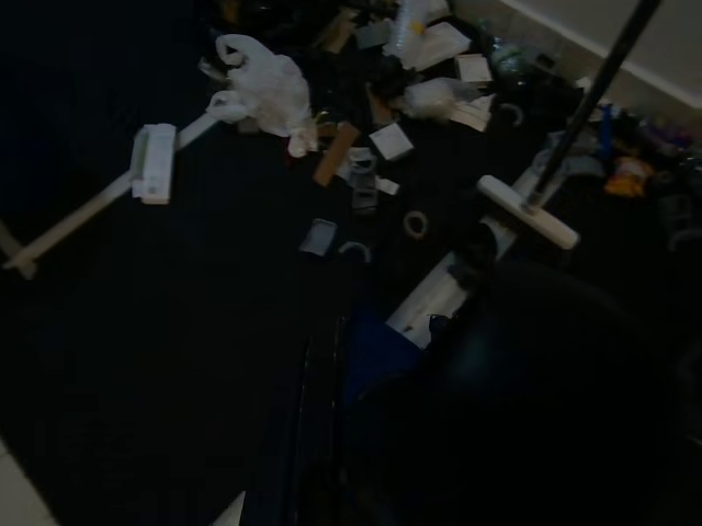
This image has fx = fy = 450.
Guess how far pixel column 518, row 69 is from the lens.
~915 millimetres

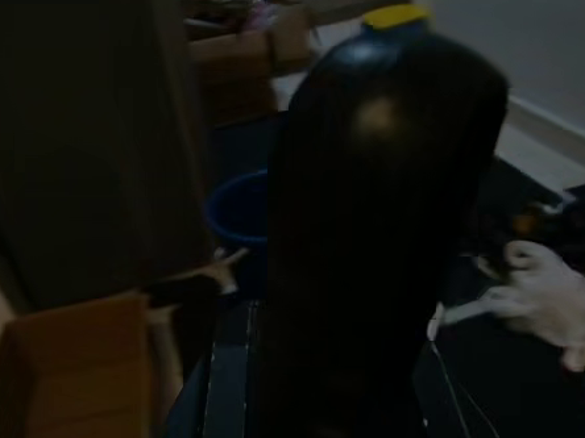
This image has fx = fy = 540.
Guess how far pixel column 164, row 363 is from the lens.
~1099 millimetres

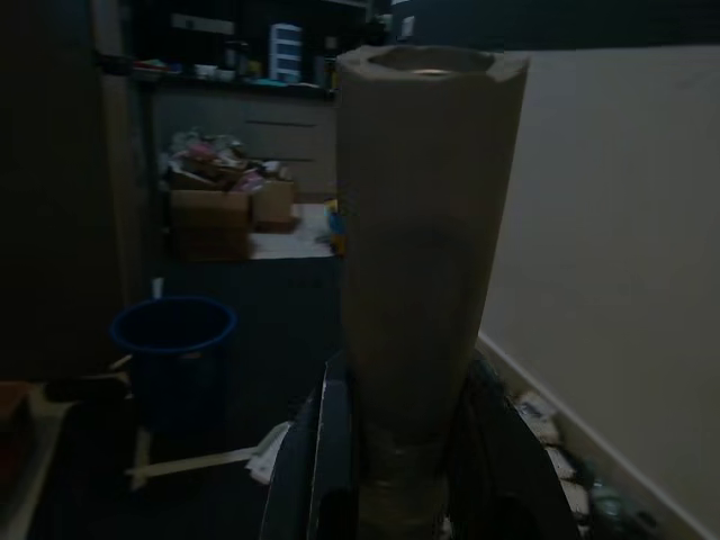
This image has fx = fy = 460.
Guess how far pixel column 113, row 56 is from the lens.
~1011 millimetres

